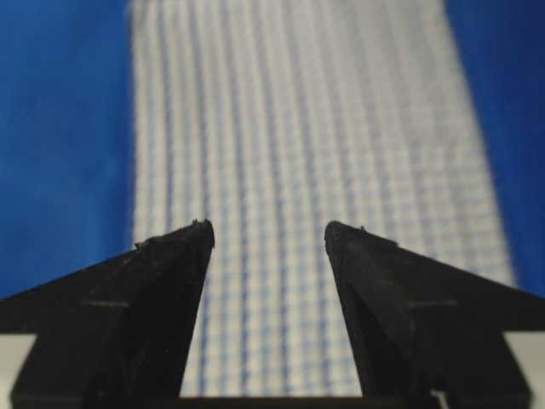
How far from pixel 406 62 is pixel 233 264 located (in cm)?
23.0

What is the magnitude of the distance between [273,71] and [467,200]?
7.38 inches

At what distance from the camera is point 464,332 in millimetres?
80

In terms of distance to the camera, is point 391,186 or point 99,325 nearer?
point 99,325

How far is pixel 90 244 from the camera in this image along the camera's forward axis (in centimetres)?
39.6

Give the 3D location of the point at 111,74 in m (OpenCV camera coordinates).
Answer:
(-0.130, -0.114, 0.459)

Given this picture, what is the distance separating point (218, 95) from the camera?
0.452m

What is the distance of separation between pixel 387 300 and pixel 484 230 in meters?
0.336

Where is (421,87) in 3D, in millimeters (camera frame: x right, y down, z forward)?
(127, -104, 459)

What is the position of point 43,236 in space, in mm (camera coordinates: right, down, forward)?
(-162, 17, 397)

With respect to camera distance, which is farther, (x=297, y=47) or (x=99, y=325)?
(x=297, y=47)

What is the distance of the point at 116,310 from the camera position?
3.34 inches

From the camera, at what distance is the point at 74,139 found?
432mm

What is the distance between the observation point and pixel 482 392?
0.254ft

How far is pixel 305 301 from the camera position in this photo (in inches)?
15.03

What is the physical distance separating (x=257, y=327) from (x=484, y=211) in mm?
190

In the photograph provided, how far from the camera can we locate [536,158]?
0.433m

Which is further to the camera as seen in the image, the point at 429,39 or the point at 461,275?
the point at 429,39

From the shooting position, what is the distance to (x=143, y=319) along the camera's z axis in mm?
91

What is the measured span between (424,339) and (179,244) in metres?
0.061
